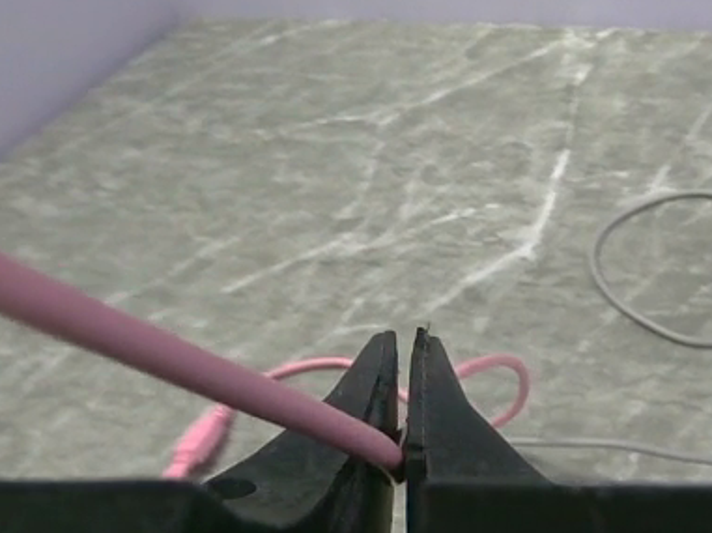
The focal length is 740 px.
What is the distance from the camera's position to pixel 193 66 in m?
0.694

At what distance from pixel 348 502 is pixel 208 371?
1.8 centimetres

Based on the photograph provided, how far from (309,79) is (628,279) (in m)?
0.349

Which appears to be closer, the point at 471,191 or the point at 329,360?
the point at 329,360

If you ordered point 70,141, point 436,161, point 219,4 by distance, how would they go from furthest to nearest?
point 219,4, point 70,141, point 436,161

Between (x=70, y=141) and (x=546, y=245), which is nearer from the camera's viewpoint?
(x=546, y=245)

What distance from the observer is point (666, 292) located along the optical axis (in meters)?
0.351

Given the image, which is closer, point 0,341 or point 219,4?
point 0,341

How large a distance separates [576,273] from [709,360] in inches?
3.29

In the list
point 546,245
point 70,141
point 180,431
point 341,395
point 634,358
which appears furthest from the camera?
point 70,141

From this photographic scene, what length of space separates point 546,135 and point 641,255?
13.1cm

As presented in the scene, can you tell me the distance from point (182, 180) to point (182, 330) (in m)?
0.158

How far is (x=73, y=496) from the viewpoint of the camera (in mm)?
35

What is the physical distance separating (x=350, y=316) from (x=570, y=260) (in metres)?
0.122

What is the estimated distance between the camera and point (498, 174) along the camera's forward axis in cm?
45.5

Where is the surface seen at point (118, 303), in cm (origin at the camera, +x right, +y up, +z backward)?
(-14.1, -2.2, -45.6)

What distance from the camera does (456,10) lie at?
2.061ft

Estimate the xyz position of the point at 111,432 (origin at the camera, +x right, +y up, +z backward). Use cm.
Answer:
(-12.2, -8.3, -38.1)

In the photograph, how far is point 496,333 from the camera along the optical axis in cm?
36.1

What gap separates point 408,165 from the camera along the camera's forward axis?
48.9cm

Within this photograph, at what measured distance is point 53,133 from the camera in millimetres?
659

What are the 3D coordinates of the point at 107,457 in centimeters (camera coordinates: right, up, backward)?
(-12.0, -9.3, -37.0)

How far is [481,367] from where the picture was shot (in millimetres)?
349
